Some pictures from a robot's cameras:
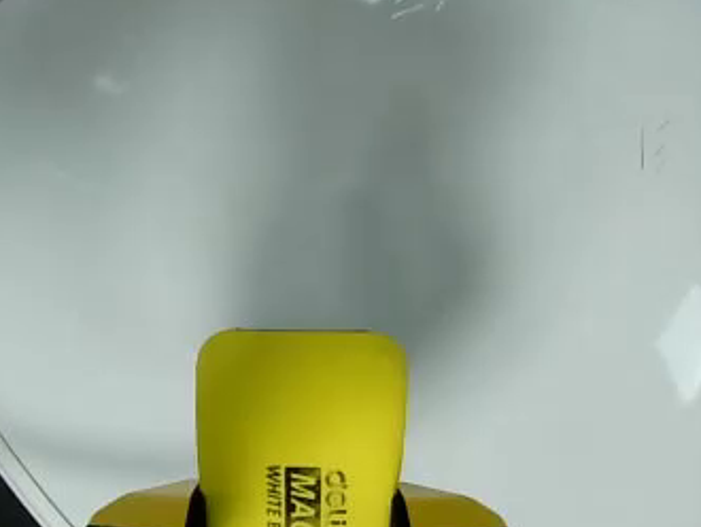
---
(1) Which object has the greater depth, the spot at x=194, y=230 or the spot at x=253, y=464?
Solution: The spot at x=194, y=230.
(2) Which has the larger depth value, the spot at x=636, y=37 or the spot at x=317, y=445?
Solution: The spot at x=636, y=37.
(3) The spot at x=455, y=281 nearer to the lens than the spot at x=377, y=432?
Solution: No.
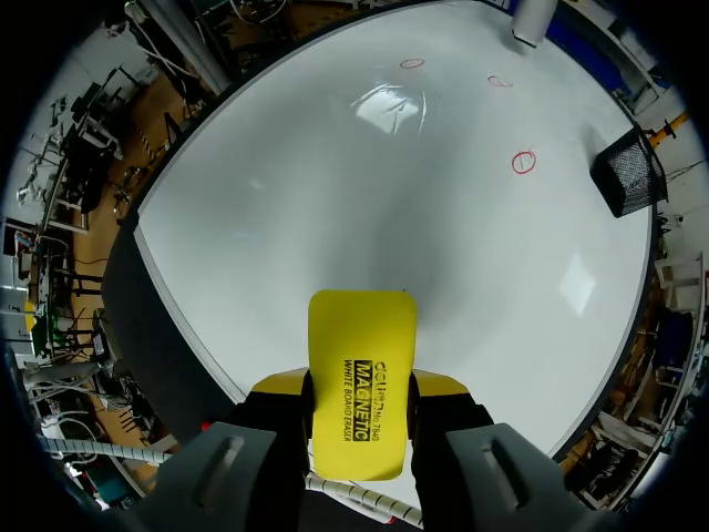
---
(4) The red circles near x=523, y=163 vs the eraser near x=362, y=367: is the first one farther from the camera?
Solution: Yes.
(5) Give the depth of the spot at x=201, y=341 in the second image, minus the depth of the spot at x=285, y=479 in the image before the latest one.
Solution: 90 mm.
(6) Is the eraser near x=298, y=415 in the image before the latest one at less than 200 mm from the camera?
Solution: Yes.
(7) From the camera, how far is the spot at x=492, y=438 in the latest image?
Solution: ~47 mm.
